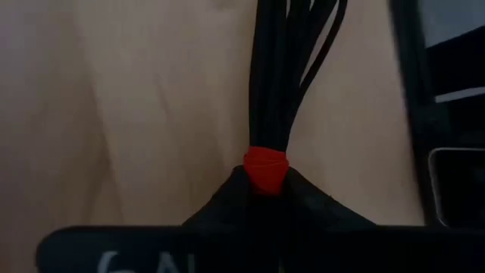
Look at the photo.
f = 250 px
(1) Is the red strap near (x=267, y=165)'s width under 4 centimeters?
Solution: yes
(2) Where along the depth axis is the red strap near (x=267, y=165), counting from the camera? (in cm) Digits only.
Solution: 9.6
